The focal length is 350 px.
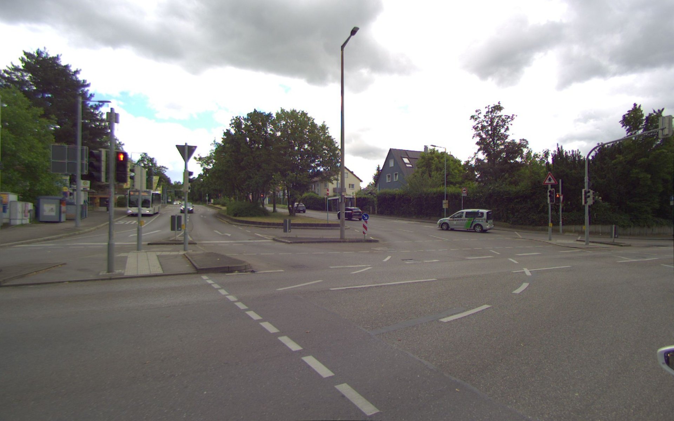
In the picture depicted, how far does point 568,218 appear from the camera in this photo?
97.4ft

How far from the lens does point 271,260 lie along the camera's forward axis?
1114 centimetres

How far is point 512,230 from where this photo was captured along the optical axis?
27.6 m

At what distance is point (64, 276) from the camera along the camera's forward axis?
818cm

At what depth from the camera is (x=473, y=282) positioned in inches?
307

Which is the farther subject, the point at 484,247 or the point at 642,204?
the point at 642,204

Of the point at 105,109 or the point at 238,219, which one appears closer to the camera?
the point at 105,109

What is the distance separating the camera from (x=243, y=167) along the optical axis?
1418 inches

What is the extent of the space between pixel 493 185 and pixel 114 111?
32.4m

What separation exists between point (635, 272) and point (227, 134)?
3447 cm

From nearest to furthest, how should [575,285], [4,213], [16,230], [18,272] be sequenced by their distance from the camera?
1. [575,285]
2. [18,272]
3. [16,230]
4. [4,213]

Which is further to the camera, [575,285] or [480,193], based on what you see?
[480,193]

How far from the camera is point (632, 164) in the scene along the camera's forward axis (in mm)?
29140

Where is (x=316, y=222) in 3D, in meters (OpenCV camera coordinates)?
(-2.00, 0.76, 29.46)

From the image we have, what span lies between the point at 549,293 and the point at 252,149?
114 feet

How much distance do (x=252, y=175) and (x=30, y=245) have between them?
2177cm

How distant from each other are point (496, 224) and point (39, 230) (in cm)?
3378

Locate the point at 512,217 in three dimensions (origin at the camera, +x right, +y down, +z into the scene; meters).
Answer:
(16.33, 0.41, 32.60)

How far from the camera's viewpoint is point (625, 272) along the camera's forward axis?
9.51 meters

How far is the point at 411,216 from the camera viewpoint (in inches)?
1652

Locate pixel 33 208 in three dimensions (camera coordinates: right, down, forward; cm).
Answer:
(-2282, -34, 2580)

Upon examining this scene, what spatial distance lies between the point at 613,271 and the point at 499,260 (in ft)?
10.6

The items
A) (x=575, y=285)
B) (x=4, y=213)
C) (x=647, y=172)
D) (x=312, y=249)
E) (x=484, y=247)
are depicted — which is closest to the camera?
(x=575, y=285)
